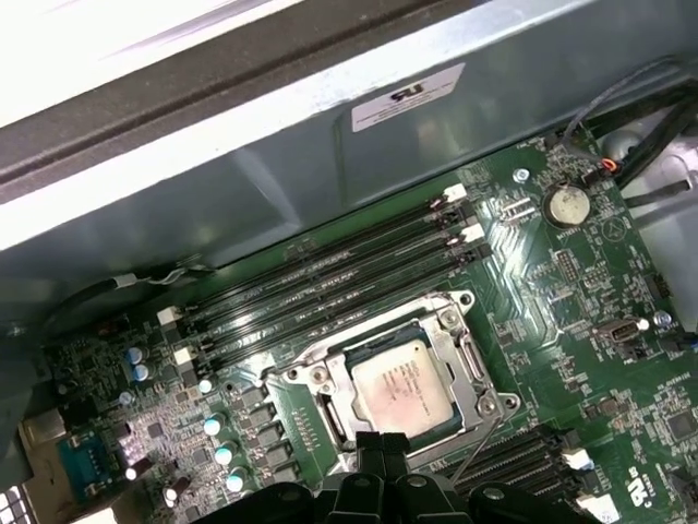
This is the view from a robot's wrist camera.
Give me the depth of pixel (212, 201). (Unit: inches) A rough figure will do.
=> The z-distance from the camera to pixel (212, 201) is 5 in.
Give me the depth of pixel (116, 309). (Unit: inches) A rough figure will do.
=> The z-distance from the camera to pixel (116, 309) is 8 in.
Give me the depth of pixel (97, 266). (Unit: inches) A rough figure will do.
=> The z-distance from the camera to pixel (97, 266) is 6 in.
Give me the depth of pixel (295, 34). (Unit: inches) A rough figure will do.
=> The z-distance from the camera to pixel (295, 34) is 3 in.
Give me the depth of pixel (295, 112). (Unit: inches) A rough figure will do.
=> The z-distance from the camera to pixel (295, 112) is 3 in.
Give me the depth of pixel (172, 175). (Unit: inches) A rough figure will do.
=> The z-distance from the camera to pixel (172, 175) is 3 in.
